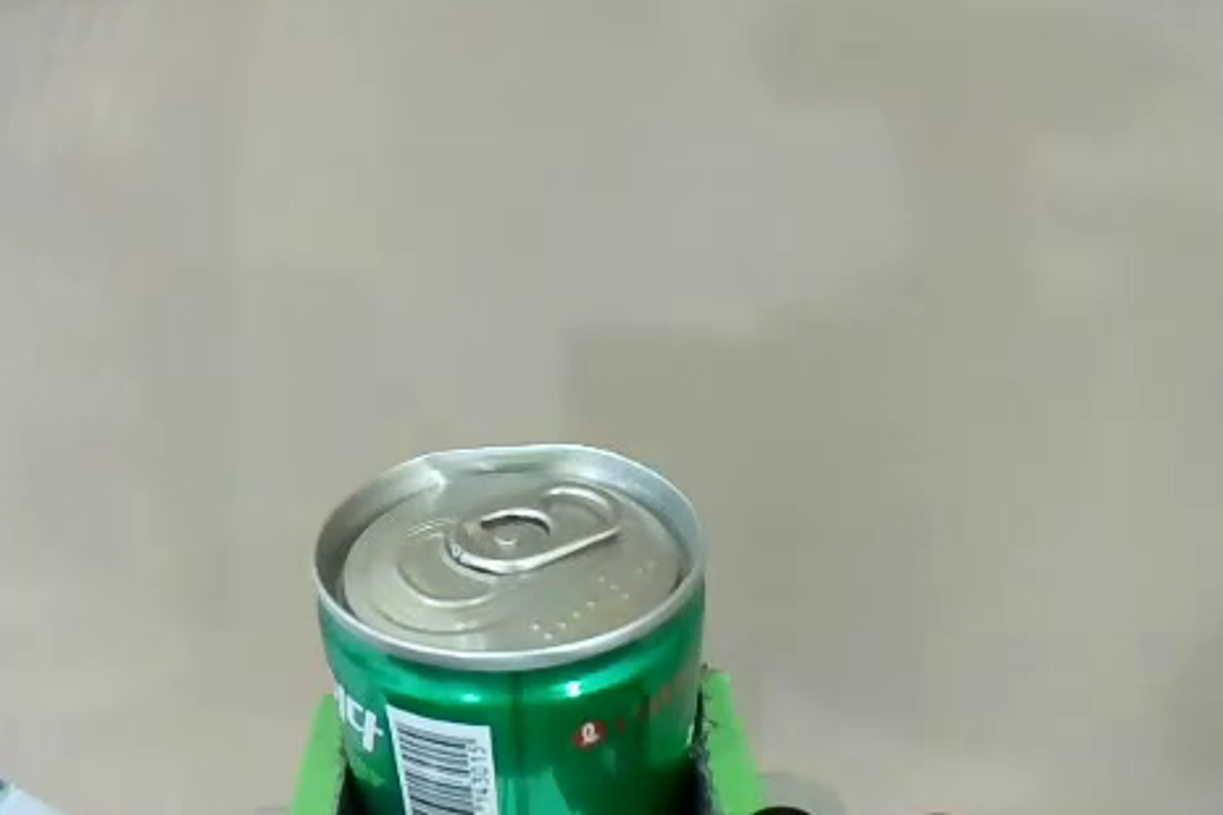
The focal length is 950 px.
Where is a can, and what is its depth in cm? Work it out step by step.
Location: (506, 592)
Endpoints: (345, 744), (690, 744)
Size in the image = 690 - 345 = 345 px
True size ≈ 4.5 cm
Distance = focal length * true size / size in the image = 950 * 4.5 / 345 = 12.4 cm
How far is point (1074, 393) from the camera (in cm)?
18.4
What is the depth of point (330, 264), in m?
0.227
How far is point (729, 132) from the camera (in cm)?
18.8
